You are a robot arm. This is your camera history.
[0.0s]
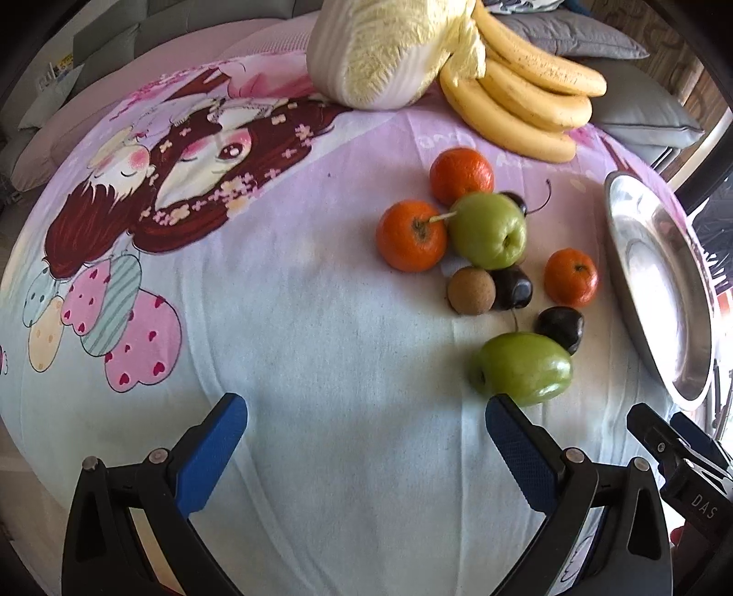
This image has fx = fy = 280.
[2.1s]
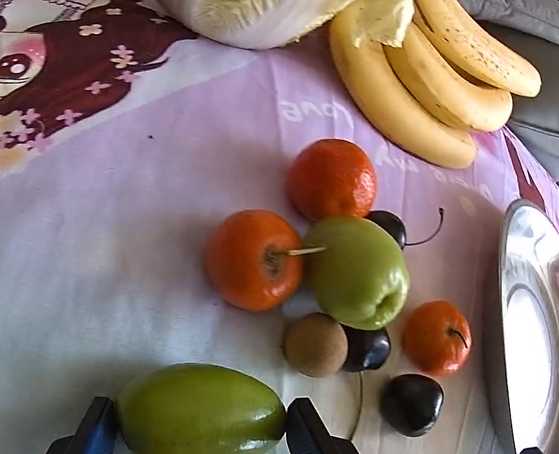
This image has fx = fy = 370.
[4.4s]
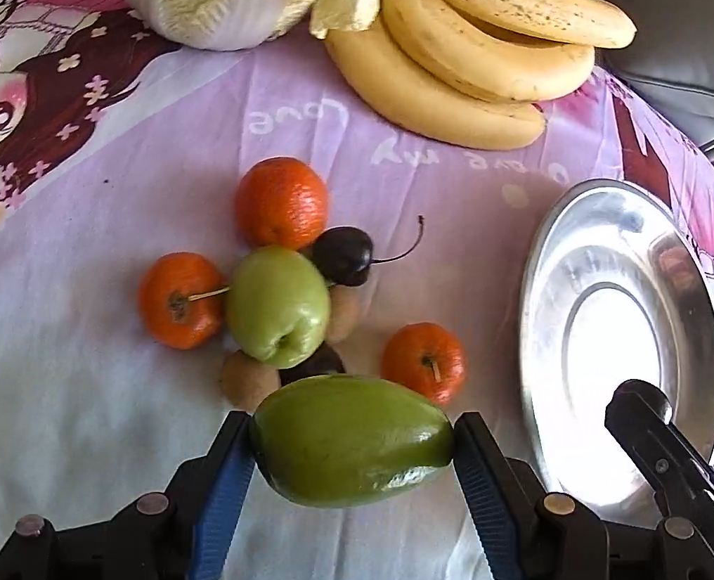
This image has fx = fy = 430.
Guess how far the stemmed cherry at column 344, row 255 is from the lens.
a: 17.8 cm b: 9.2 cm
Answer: a: 17.8 cm
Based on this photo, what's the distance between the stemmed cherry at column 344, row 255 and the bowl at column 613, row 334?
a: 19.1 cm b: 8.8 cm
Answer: a: 19.1 cm
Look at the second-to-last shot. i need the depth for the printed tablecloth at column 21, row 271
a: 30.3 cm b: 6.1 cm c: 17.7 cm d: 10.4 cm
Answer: d: 10.4 cm
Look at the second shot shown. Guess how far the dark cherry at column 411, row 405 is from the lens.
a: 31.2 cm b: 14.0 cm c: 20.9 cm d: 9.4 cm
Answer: b: 14.0 cm
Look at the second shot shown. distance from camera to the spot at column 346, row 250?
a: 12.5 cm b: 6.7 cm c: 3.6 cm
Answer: a: 12.5 cm
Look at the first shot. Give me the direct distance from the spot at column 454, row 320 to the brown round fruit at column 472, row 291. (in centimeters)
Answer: 1.9 cm
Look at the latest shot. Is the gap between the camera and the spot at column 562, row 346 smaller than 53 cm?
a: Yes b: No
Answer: a: Yes
